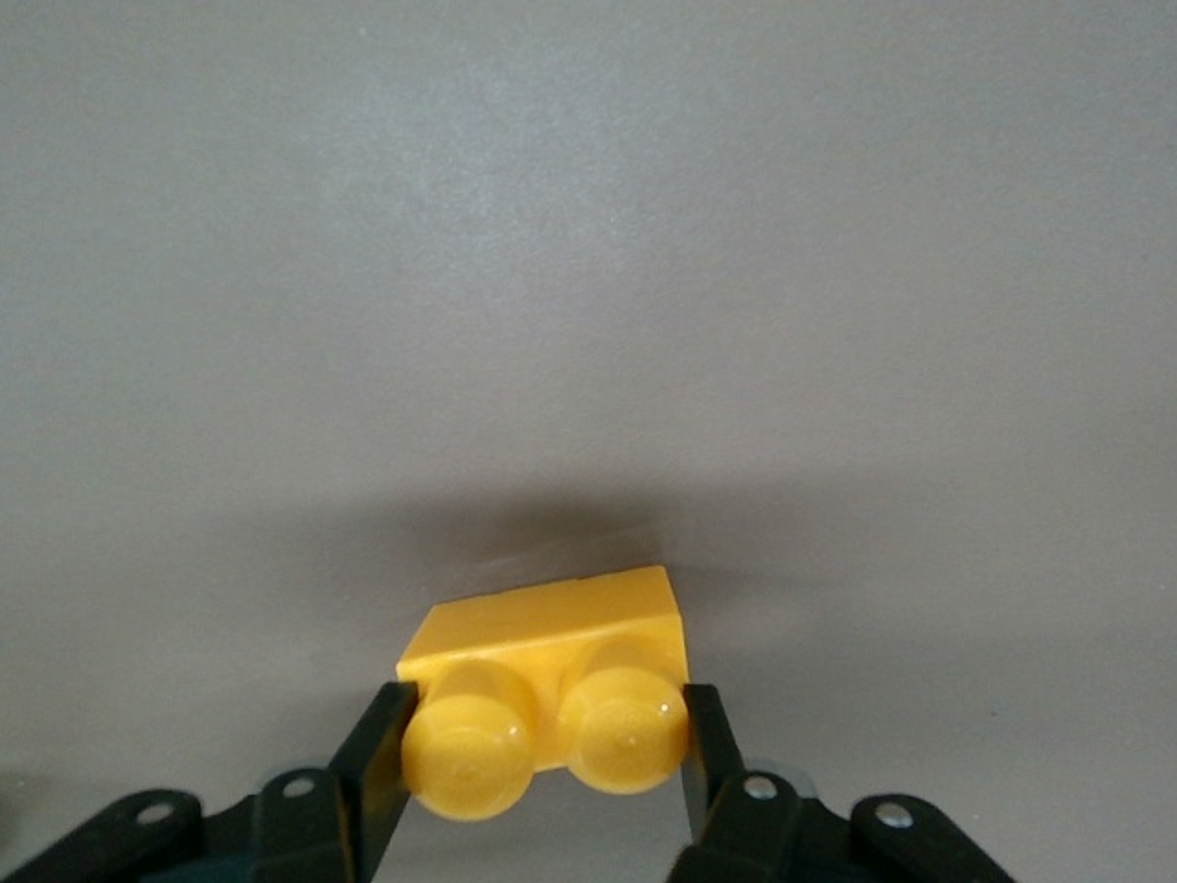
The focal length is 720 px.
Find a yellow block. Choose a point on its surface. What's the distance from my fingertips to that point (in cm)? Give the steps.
Where the fingertips would meet: at (549, 719), depth ≈ 16.4 cm
Yellow block: at (548, 676), depth ≈ 15.3 cm
Forward = object depth - fingertip depth = 15.3 - 16.4 = -1.1 cm
Right of the fingertips ≈ 0.1 cm
Down from the fingertips ≈ -1.3 cm
Total distance = √(forward² + right² + down²) = √((-1.1)² + 0.1² + (-1.3)²) = 1.7 cm
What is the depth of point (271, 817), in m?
0.10
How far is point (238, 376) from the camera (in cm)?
17.6
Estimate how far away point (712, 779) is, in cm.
12.0
